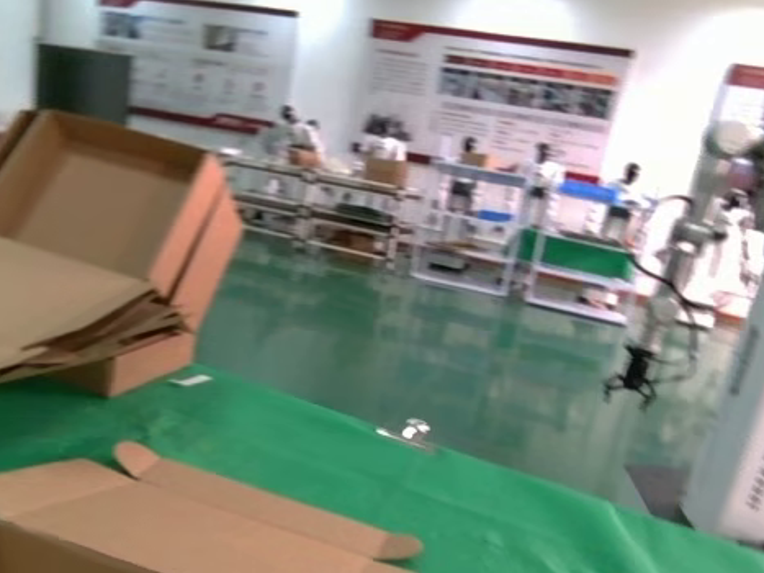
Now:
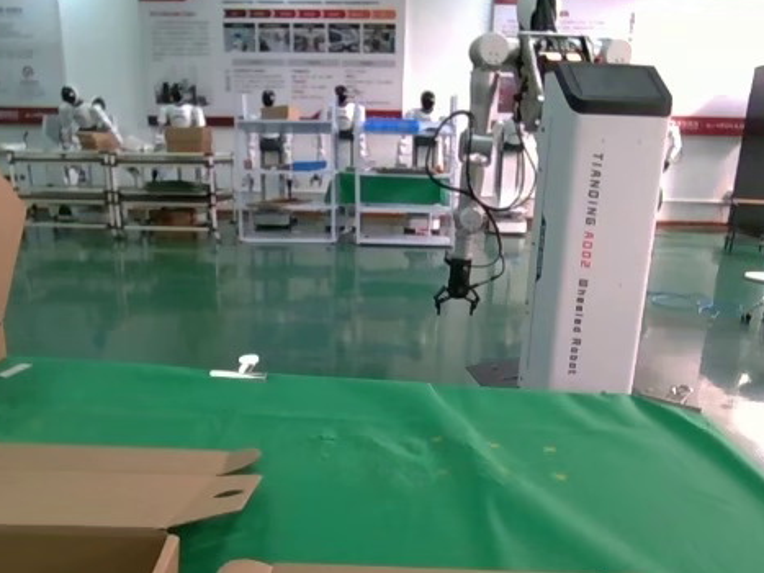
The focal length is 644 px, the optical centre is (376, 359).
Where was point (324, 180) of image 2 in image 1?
[506, 233]
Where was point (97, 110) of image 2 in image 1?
[309, 130]
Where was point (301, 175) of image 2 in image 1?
[485, 224]
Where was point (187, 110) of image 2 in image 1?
[389, 143]
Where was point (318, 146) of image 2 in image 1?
[507, 198]
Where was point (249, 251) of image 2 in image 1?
[417, 287]
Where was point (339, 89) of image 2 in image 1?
[541, 146]
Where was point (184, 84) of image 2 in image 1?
[392, 118]
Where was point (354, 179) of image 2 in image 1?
[537, 237]
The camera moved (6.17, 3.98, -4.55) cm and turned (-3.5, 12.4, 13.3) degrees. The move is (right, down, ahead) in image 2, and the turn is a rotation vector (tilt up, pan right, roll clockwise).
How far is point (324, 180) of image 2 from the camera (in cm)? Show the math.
Match in image 1: (506, 233)
Lens distortion: small
Corrected for the turn = (506, 233) rotated by (3.5, -12.4, -13.3) degrees = (330, 183)
Disparity in x = 330 - 324 = 6 px, too small to triangulate
Estimated depth ≈ 549.2 cm
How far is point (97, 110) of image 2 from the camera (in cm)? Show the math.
Match in image 1: (309, 130)
Lens distortion: small
Corrected for the turn = (309, 130) rotated by (3.5, -12.4, -13.3) degrees = (99, 111)
Disparity in x = 99 - 97 = 2 px, too small to triangulate
Estimated depth ≈ 554.6 cm
